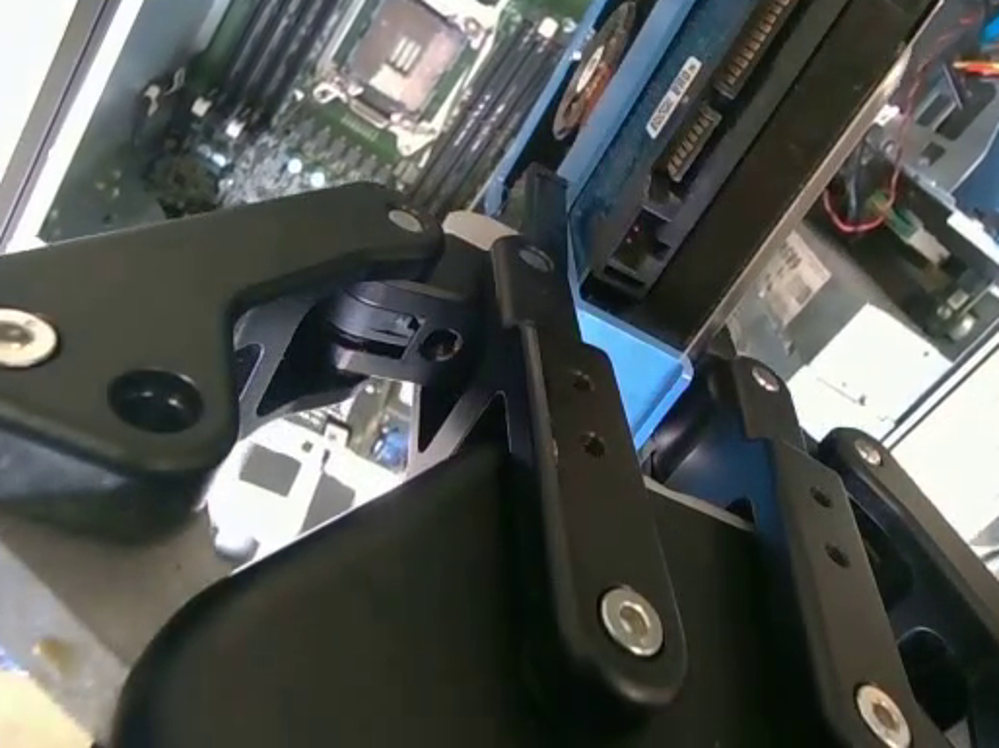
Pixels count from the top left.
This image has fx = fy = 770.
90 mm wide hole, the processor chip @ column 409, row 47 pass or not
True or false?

True

